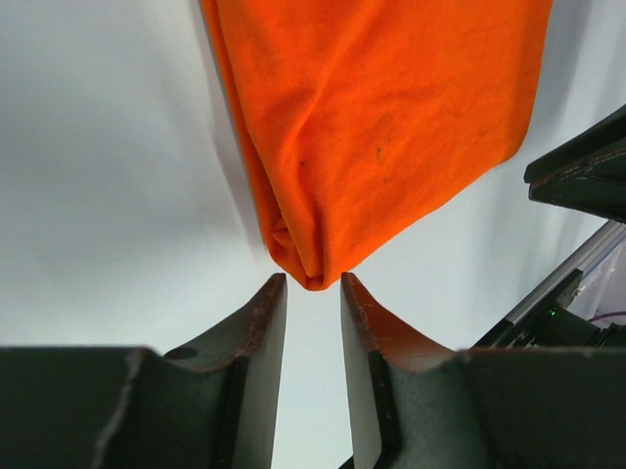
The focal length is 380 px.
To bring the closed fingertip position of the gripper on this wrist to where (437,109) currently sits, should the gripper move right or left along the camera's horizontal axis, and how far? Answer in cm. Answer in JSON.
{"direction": "right", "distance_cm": 6.6}

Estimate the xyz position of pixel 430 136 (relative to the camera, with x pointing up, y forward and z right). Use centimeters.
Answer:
(5.0, 20.0, 6.2)

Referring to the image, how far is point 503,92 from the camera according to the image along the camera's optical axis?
0.747ft

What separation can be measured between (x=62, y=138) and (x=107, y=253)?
43 mm

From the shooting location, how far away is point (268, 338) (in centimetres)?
9.1

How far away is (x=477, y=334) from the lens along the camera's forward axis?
0.420 m

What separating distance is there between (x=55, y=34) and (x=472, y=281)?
1.124ft

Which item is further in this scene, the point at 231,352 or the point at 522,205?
the point at 522,205

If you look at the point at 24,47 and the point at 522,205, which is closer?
the point at 24,47

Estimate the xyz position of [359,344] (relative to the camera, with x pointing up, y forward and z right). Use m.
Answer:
(-0.026, 0.087, 0.011)

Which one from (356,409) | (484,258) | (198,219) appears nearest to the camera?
(356,409)

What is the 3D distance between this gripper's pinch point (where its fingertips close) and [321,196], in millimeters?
36

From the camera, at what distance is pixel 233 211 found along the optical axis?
0.166 meters

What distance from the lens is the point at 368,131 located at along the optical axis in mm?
173

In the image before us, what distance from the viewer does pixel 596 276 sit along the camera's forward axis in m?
0.622

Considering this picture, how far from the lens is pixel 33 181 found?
11.8 cm

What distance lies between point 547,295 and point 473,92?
0.410 m

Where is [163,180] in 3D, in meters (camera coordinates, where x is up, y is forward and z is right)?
(0.019, 0.142, -0.056)

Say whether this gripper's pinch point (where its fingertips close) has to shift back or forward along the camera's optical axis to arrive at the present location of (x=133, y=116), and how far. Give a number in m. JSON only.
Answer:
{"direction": "back", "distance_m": 0.022}

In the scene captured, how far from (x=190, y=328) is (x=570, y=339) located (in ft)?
1.616

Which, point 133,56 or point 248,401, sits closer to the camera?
point 248,401

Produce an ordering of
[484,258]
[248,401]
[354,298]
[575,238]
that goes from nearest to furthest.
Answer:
[248,401], [354,298], [484,258], [575,238]

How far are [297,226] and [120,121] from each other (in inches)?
2.99

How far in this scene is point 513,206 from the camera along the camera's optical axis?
0.335 m

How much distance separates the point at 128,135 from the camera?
0.129 m

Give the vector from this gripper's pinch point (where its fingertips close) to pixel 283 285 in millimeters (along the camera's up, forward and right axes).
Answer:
(-1, -19, -8)

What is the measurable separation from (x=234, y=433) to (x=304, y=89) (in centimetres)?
11.3
